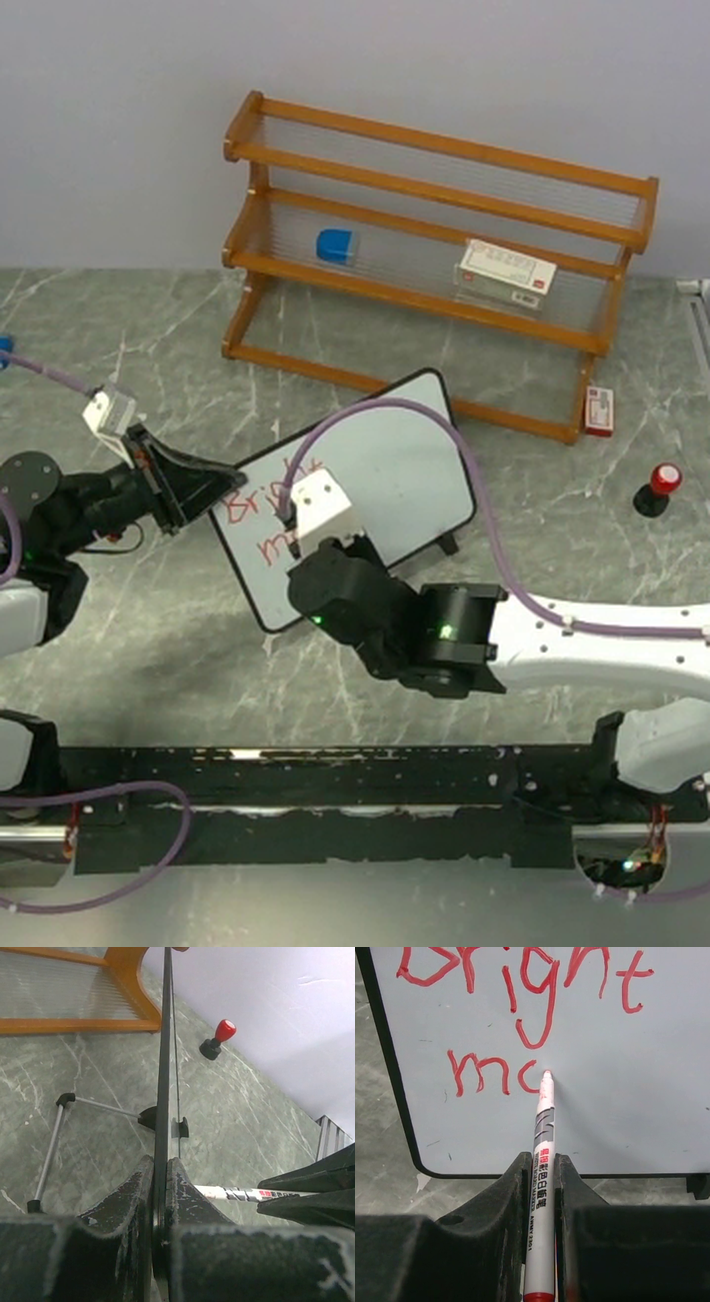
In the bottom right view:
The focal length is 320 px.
As seen in the photo, which lies farther from the camera: the white marker @ (x=541, y=1169) or pixel (x=365, y=1204)? Answer: pixel (x=365, y=1204)
depth of pixel (x=377, y=1096) Answer: approximately 28.8 cm
For this image, is the camera closer to pixel (x=375, y=1184) or not, when compared with pixel (x=544, y=987)? Answer: no
Who's closer to the camera, pixel (x=469, y=1109) or pixel (x=435, y=1053)? Answer: pixel (x=435, y=1053)
Tell me the distance from the viewpoint to pixel (x=669, y=1027). Answer: approximately 17.6 cm
Measure the straight-line distance from the white marker @ (x=541, y=1169) to pixel (x=377, y=1096). Answer: approximately 20.7 cm
